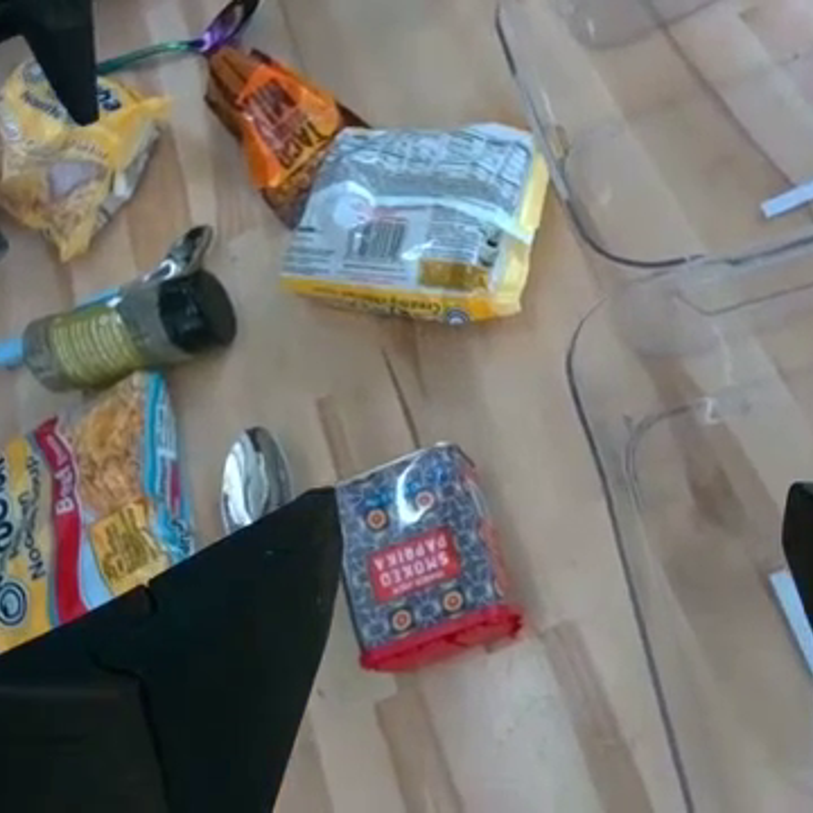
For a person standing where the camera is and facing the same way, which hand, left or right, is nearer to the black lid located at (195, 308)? Left.
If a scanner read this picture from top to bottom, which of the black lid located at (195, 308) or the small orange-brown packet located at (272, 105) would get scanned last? The black lid.
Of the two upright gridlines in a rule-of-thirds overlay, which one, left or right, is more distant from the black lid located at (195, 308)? Right.
